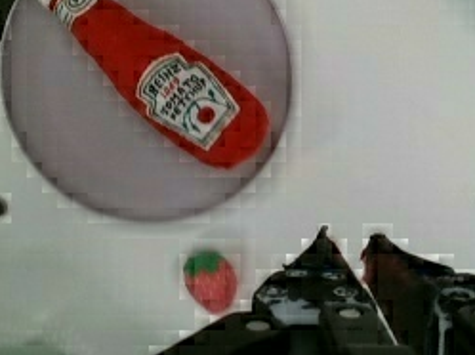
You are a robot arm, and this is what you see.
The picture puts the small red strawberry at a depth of 19.2 inches.
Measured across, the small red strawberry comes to 1.9 inches.
